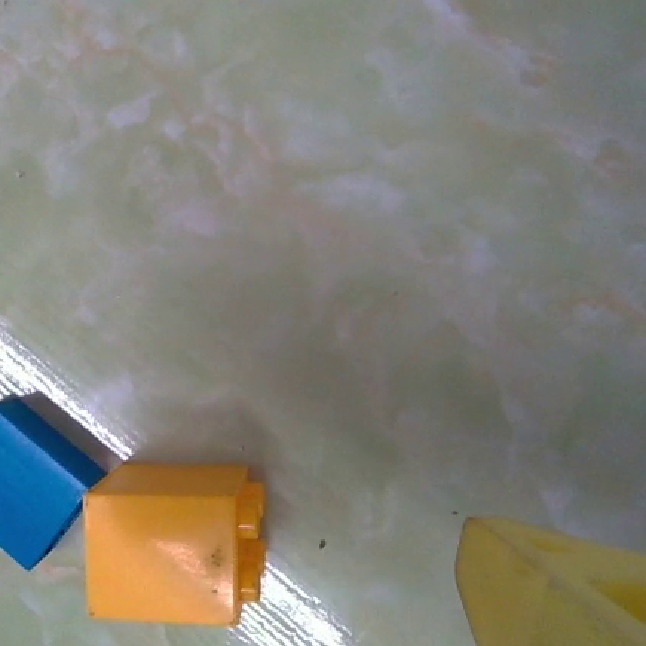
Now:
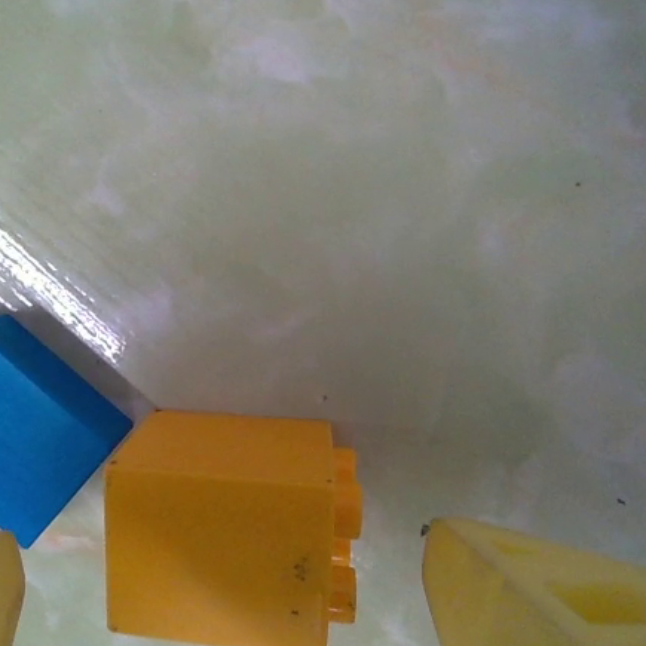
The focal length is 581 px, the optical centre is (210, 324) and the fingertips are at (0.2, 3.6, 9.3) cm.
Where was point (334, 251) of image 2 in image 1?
[241, 344]
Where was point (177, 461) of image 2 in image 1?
[134, 489]
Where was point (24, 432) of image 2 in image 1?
[28, 480]
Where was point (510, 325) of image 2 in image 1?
[363, 390]
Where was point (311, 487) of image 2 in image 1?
[221, 497]
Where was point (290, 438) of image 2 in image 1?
[215, 474]
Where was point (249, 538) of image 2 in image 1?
[181, 537]
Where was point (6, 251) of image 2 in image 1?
[17, 353]
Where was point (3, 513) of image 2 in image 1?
[11, 541]
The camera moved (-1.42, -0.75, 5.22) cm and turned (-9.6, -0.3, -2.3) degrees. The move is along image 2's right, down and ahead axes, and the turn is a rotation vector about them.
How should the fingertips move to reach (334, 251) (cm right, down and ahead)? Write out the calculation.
In image 1: (241, 344)
Lens distortion: small
Corrected for the turn = (241, 344) rotated by (9.6, 0.3, 2.3) degrees = (245, 248)
Disparity in x = 245 - 334 = -89 px
Pixels from centre = 245 - 210 = 35 px
Depth = (focal length × move right - pixels from centre × move ahead) / disparity = (581 × (-1.42) - 35 × 5.22) / (-89) = (-825.02 - 182.7) / (-89) = -1007.72 / (-89) = 11.3 cm
Right of the camera = (x - centre x) × depth / focal length = (334 - 210) × 11.3 / 581 = 2.4 cm
Down from the camera = (y - centre y) × depth / focal length = (251 - 324) × 11.3 / 581 = -1.4 cm
From the fingertips = (right, down, depth) - fingertips = (2.4, -1.4, 11.3) - (0.2, 3.6, 9.3) = (2.2, -5.0, 2.0) cm
Would the fingertips close on that exact spot? no
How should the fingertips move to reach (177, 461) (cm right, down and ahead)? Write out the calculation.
In image 1: (134, 489)
Lens distortion: small
Corrected for the turn = (134, 489) rotated by (9.6, 0.3, 2.3) degrees = (135, 385)
Disparity in y = 385 - 461 = -76 px
Pixels from centre = 385 - 324 = 61 px
Depth = (focal length × move down - pixels from centre × move ahead) / disparity = (581 × (-0.75) - 61 × 5.22) / (-76) = (-435.75 - 318.42) / (-76) = -754.17 / (-76) = 9.9 cm
Right of the camera = (x - centre x) × depth / focal length = (177 - 210) × 9.9 / 581 = -0.6 cm
Down from the camera = (y - centre y) × depth / focal length = (461 - 324) × 9.9 / 581 = 2.3 cm
From the fingertips = (right, down, depth) - fingertips = (-0.6, 2.3, 9.9) - (0.2, 3.6, 9.3) = (-0.8, -1.3, 0.6) cm
Would the fingertips close on that exact spot? maybe
